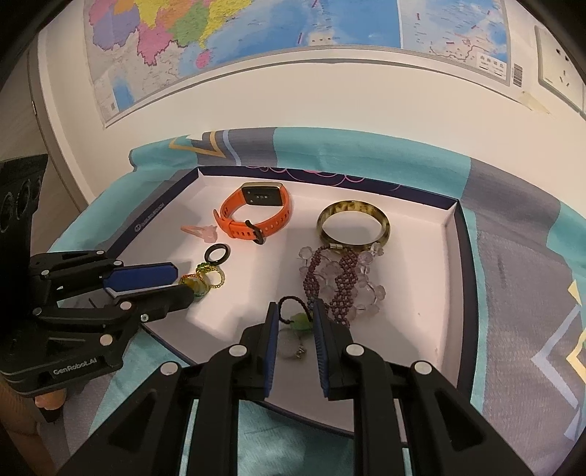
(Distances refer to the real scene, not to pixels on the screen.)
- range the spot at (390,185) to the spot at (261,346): 16.7 cm.
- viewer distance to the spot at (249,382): 6.7 cm.
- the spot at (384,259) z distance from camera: 16.2 cm.
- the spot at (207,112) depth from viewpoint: 30.0 cm.
